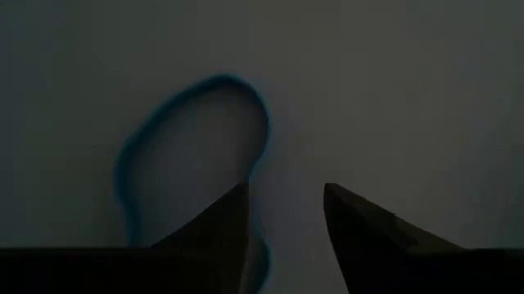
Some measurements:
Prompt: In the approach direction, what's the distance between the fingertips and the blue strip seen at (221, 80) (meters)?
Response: The fingertips would draw even with the blue strip seen at (221, 80) after a forward move of 0.037m.

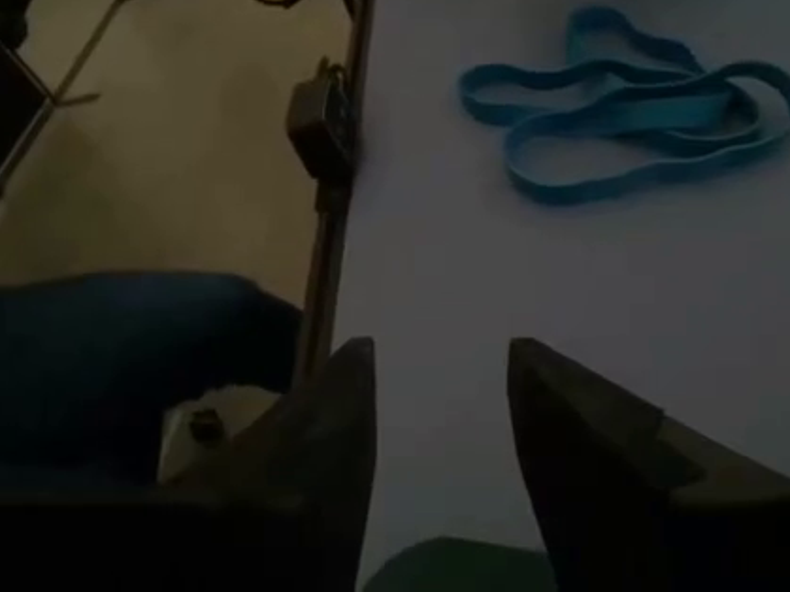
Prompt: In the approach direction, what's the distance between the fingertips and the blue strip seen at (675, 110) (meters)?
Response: The fingertips would draw even with the blue strip seen at (675, 110) after a forward move of 0.233m.

